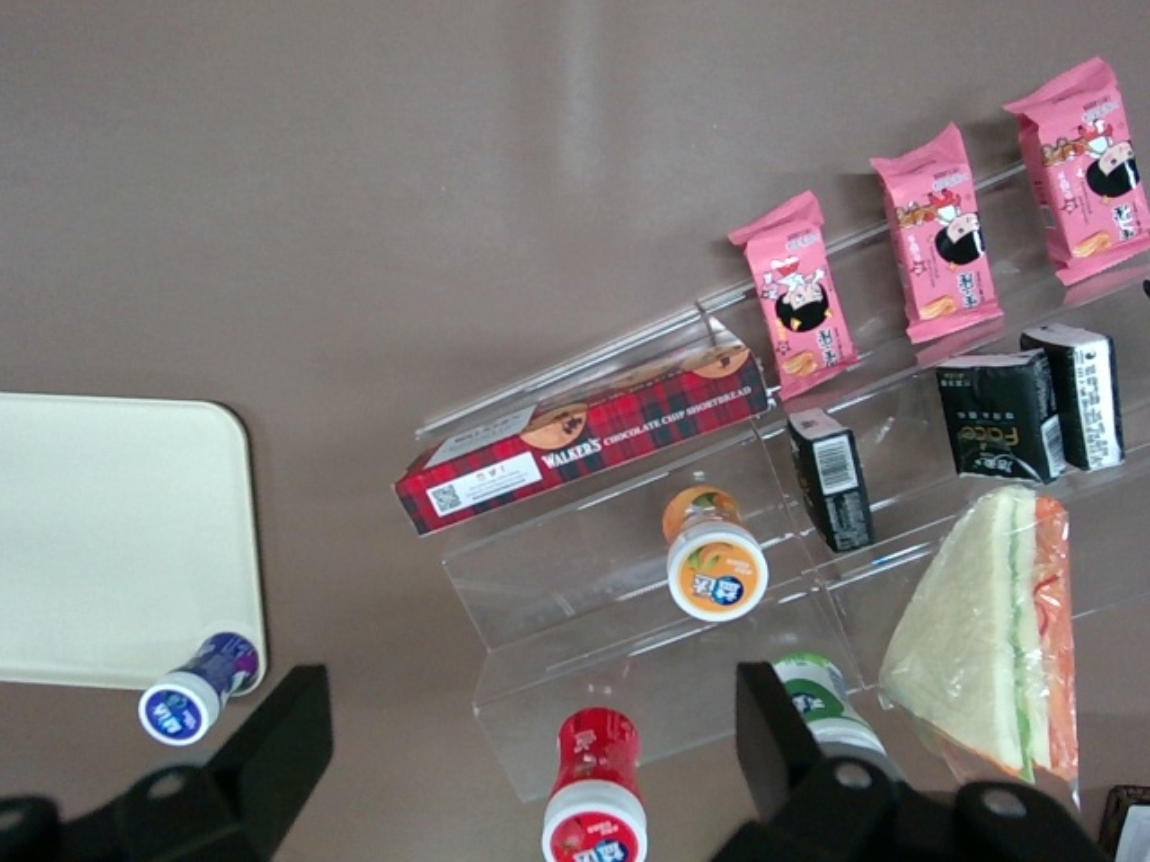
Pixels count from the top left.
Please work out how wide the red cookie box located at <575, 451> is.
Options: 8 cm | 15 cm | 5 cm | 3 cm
5 cm

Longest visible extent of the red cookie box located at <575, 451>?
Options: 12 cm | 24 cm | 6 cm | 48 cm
24 cm

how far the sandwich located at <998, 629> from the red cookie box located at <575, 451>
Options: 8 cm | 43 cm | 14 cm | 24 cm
24 cm

